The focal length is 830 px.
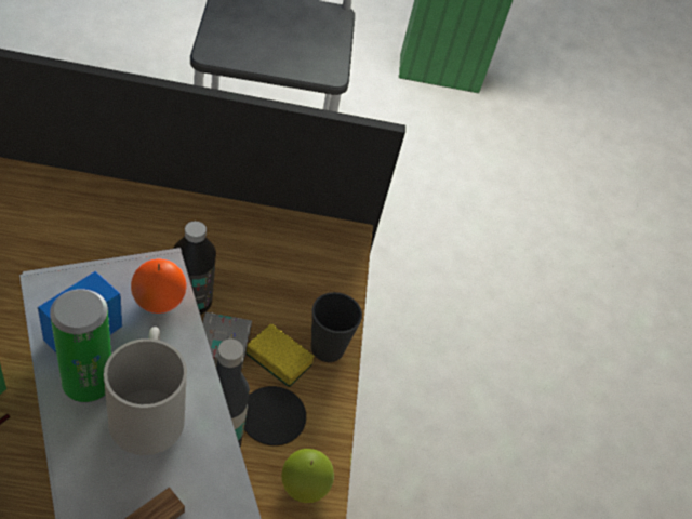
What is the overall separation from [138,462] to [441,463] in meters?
1.353

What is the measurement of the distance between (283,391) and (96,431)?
418 millimetres

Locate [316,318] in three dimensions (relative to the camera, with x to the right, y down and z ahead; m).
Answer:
(-0.046, 0.090, 1.270)

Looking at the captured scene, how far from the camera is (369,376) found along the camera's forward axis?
220.9 centimetres

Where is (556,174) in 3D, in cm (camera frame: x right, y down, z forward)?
(72.9, -29.4, 288.7)

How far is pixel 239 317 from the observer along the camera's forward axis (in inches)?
51.80

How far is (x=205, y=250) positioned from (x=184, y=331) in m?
0.281

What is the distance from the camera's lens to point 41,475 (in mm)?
1094

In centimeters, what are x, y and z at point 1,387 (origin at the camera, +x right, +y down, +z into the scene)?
(-48.2, 17.9, 115.1)

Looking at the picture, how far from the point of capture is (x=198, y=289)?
1253 millimetres

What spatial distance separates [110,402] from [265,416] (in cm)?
43.5

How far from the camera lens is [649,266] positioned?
2667 mm

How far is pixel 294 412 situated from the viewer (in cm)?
121.6

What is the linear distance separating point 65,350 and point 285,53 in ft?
5.424

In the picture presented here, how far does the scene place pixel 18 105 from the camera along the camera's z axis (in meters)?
1.359

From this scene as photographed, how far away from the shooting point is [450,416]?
2.172 metres

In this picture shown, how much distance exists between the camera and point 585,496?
208.7 cm

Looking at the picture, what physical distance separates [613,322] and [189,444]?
1.886 m
